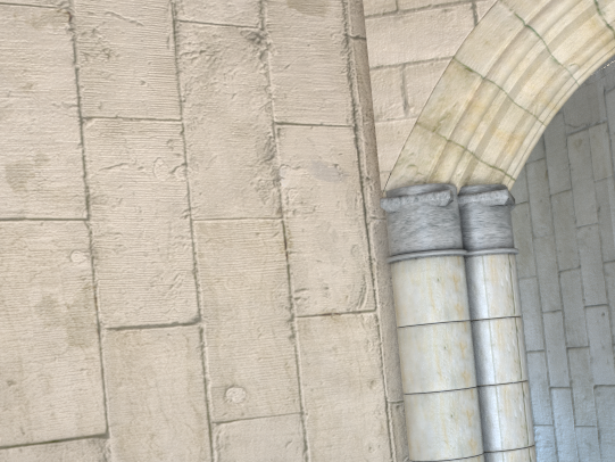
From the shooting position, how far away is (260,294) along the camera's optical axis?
136 inches

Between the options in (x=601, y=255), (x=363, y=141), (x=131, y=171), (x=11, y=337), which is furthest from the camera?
(x=601, y=255)

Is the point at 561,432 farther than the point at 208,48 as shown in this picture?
Yes

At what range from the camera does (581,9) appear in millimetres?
3469

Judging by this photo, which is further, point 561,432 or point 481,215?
point 561,432

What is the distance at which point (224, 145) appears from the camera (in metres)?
3.48

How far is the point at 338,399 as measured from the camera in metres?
3.50

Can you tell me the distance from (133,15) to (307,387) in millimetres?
1361

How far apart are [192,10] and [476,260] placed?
1289mm

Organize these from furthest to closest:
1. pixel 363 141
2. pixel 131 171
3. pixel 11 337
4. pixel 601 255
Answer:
pixel 601 255 > pixel 363 141 > pixel 131 171 > pixel 11 337

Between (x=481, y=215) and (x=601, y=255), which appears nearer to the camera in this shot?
(x=481, y=215)

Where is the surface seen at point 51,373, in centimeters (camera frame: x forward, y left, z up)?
(313, 77, -43)

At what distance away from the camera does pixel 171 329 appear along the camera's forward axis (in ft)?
10.8

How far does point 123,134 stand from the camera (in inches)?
132

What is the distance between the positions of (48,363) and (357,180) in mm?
1250

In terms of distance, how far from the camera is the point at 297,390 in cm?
345

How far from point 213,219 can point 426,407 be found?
96 centimetres

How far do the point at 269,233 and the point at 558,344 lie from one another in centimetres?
577

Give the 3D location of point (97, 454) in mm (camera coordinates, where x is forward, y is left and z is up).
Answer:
(3145, 643, -688)

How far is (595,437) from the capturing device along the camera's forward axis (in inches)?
325

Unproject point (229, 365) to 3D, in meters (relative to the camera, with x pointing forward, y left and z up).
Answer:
(3.36, 0.26, -0.45)

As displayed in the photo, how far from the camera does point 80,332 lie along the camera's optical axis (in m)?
3.18

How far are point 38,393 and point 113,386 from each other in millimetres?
223
